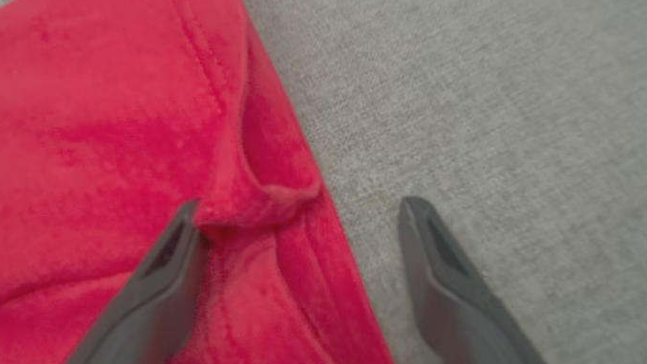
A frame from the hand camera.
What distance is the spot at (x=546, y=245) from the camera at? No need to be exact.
9 cm
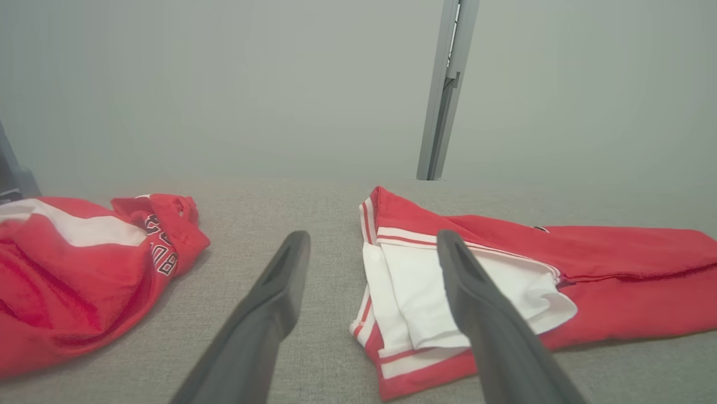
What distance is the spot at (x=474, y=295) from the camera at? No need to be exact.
8 cm
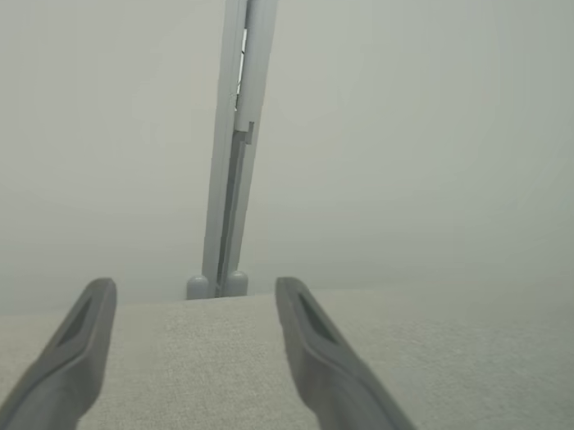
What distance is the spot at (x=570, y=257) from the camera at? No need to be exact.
103 cm
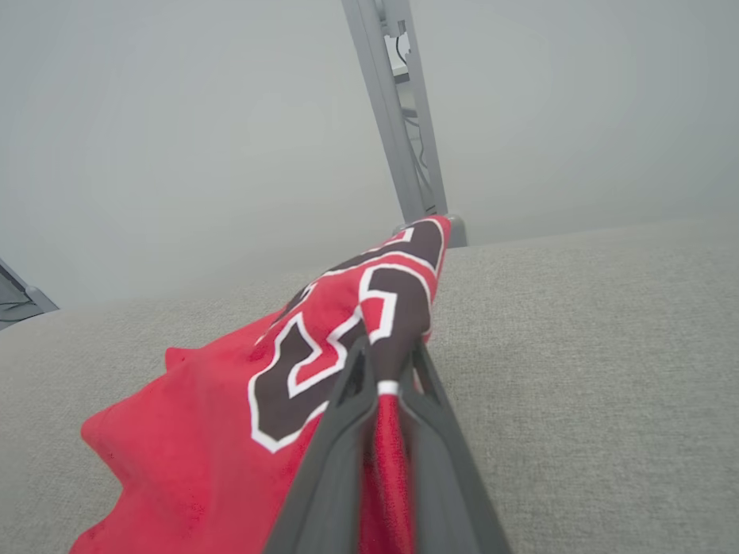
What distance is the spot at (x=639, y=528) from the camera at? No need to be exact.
13 cm
